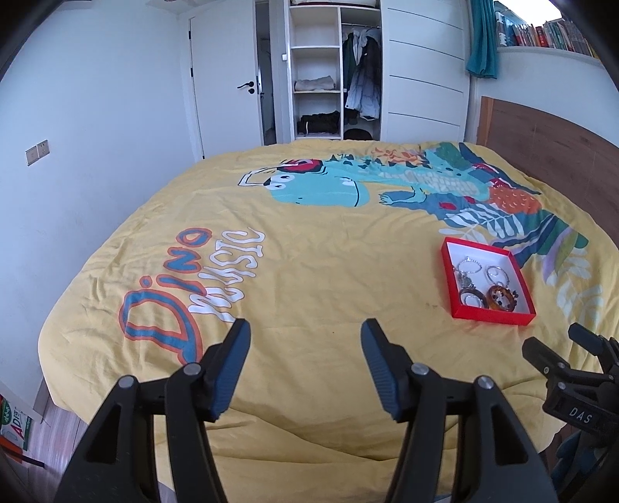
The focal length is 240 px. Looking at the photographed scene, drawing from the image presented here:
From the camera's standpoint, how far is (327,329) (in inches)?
14.12

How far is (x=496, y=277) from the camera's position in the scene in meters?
0.423

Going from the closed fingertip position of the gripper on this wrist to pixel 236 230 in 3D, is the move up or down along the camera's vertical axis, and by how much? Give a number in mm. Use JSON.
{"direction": "up", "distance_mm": 113}

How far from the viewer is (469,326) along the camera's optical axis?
0.338 meters

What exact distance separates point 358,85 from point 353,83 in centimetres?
4.3

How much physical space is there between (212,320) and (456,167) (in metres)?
1.231

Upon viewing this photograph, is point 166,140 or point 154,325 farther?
point 166,140

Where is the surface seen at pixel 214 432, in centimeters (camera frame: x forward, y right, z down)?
(21.3, -10.9, 20.3)

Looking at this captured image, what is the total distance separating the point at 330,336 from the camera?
348mm

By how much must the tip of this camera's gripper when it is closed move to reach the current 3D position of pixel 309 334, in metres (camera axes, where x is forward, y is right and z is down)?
(0.221, 0.005, 0.078)

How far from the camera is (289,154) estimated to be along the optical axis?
111.4 cm

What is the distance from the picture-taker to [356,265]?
47.7 cm

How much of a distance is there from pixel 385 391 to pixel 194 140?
2.698m

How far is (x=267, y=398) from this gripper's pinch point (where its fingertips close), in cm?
20.8

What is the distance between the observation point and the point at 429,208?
0.645 meters

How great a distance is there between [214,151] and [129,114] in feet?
3.456

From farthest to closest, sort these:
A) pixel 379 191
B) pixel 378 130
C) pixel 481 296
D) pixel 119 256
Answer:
pixel 378 130 > pixel 379 191 > pixel 119 256 > pixel 481 296

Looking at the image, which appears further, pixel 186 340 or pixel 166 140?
pixel 166 140

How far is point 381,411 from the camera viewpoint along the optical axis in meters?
0.253

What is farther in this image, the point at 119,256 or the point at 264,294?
the point at 119,256

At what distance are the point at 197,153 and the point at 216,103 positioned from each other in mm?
638

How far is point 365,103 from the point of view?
1.407m

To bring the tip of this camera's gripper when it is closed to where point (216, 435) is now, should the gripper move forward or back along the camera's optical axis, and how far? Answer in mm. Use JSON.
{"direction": "forward", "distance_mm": 79}

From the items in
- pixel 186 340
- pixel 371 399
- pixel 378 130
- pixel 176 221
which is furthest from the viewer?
pixel 378 130

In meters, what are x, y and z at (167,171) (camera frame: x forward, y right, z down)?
(1.774, -1.254, -0.805)

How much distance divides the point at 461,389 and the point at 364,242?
0.483 metres

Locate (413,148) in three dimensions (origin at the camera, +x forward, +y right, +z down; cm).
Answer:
(118.2, 63.0, -66.3)
